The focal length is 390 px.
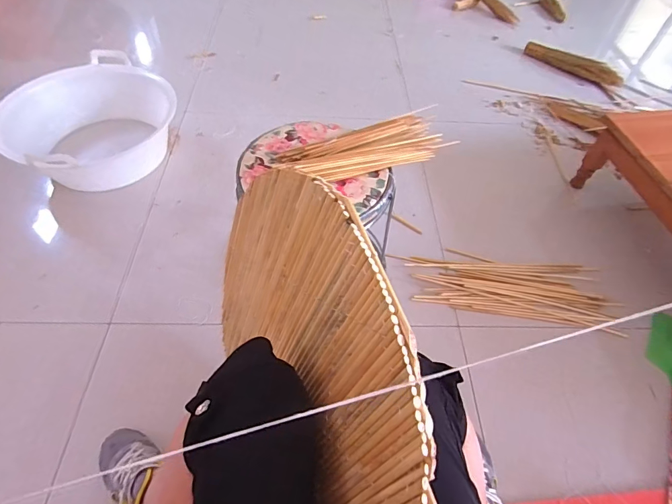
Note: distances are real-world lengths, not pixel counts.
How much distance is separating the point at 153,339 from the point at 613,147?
1249 mm

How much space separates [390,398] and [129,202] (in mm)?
996

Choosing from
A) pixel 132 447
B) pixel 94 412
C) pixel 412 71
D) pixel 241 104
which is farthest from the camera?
pixel 412 71

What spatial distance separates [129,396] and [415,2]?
2117 mm

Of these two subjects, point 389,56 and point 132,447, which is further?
point 389,56

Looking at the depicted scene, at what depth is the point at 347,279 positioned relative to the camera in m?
0.39

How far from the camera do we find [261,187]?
0.56 metres

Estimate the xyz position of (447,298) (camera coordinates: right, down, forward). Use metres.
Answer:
(0.272, 0.114, 0.950)

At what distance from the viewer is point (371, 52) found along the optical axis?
1.63 m

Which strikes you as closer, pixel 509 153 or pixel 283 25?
pixel 509 153

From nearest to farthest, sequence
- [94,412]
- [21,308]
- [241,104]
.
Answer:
[94,412] < [21,308] < [241,104]

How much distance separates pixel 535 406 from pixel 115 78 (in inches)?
59.44

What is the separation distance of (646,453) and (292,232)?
0.83 meters

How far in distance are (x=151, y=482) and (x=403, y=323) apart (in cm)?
53.6

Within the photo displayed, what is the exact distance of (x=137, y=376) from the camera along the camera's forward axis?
0.82 m

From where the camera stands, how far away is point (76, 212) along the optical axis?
3.313ft

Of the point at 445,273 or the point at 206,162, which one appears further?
the point at 206,162

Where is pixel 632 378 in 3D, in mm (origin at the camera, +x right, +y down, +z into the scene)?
(637, 273, 837)

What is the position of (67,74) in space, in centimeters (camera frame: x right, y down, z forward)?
(-82.0, -54.3, 118.8)

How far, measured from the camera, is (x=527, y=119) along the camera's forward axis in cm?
141.0

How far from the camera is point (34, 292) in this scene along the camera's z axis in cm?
91.4

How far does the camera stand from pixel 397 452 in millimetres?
329

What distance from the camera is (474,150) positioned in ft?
4.21
